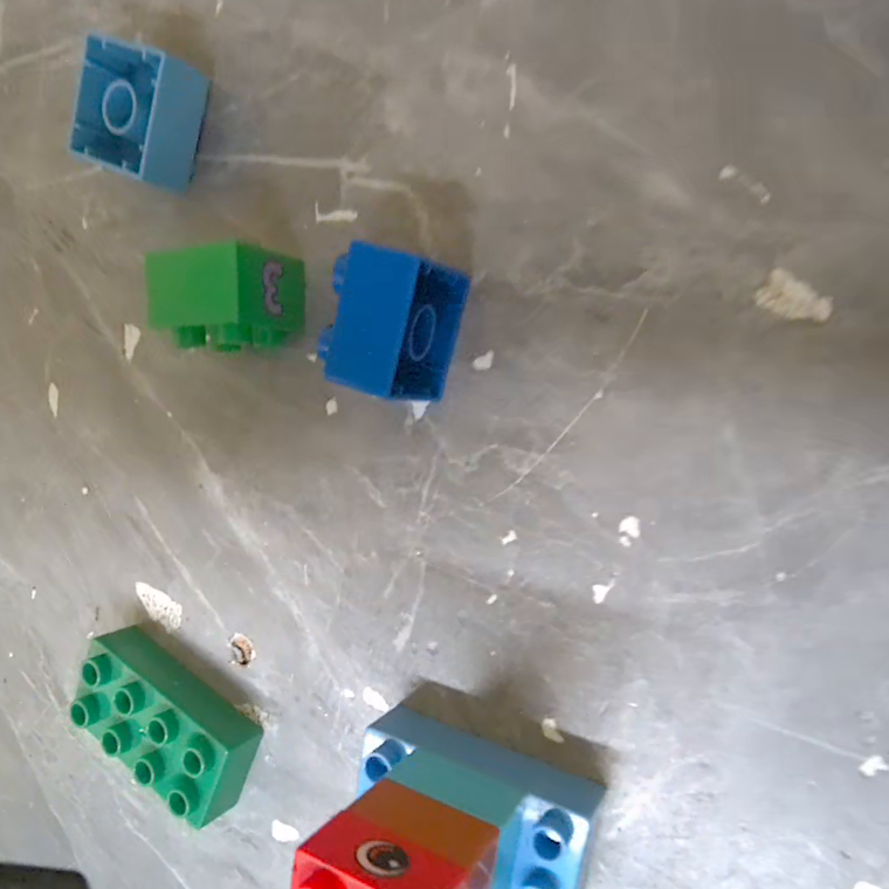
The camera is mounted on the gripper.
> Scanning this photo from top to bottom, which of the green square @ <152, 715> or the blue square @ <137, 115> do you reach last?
the green square
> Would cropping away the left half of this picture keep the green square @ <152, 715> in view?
no
